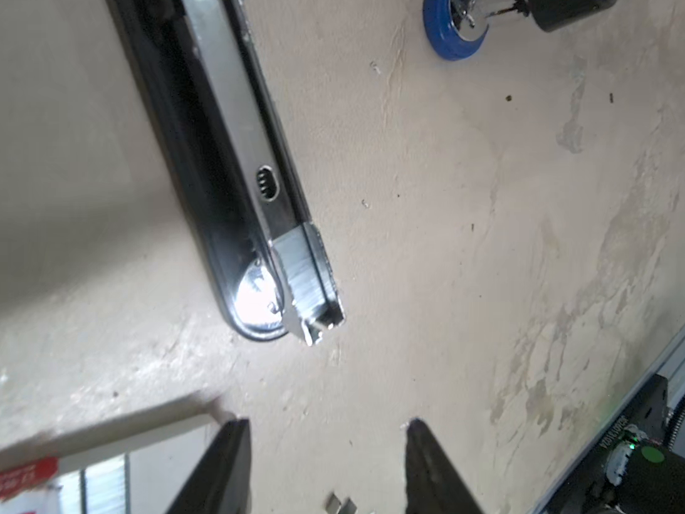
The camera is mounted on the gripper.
Query: Which edge should a side-to-side scan start from, left or right, if the staples at (x=101, y=498) is meant to come after the short silvery block at (x=335, y=508)?
Result: right
Query: If something moved straight from the lens to each object at the same pace, which trip, to the short silvery block at (x=335, y=508) or the staples at (x=101, y=498), would be slower?
Result: the short silvery block
Query: If the short silvery block at (x=335, y=508) and the staples at (x=101, y=498) were lined up directly in front of the lens without changing how far each is from it, which would be at least partly hidden, the staples at (x=101, y=498) or the short silvery block at (x=335, y=508)?
Result: the short silvery block
Query: Mirror the photo across its vertical centre line. From the staples at (x=101, y=498), which way is the short silvery block at (x=335, y=508) now, right or left?
Result: left
